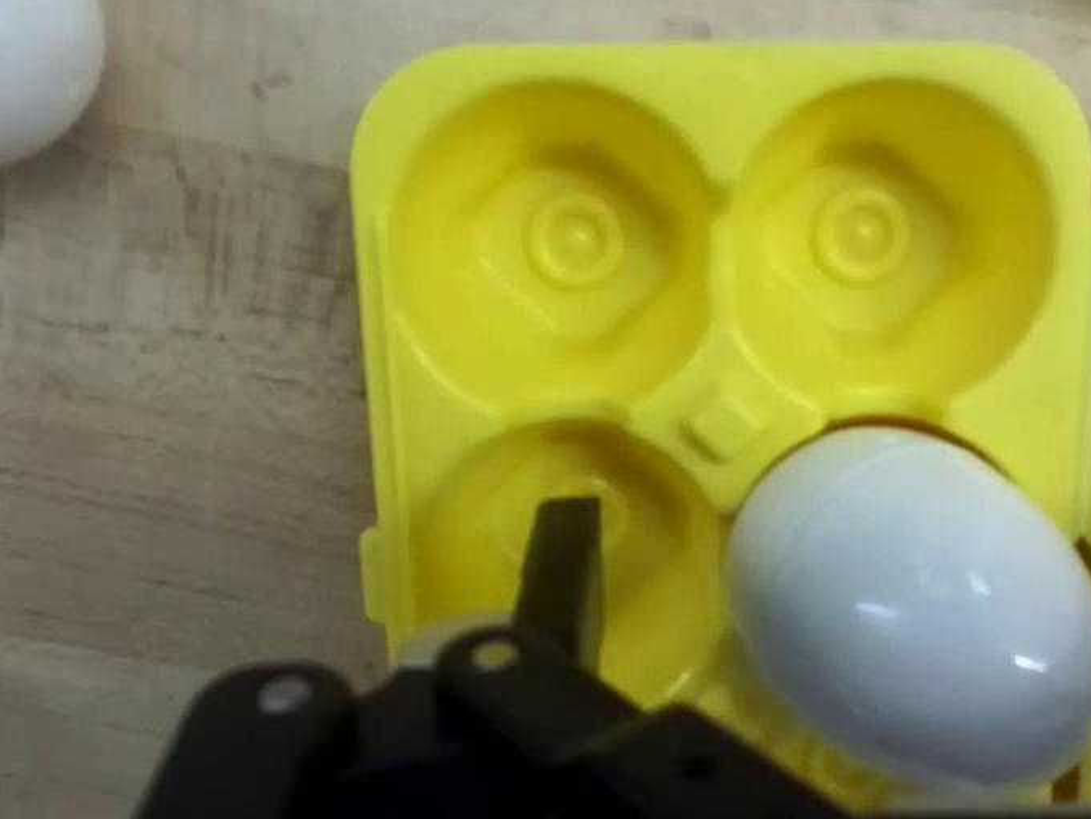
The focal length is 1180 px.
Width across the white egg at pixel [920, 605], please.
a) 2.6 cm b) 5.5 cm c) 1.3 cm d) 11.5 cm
b) 5.5 cm

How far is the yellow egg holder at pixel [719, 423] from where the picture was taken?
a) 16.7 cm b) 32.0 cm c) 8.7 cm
a) 16.7 cm

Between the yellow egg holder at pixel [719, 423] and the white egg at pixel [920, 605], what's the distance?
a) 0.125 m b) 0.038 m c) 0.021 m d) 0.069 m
b) 0.038 m

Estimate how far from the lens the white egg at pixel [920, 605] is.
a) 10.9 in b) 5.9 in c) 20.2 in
b) 5.9 in

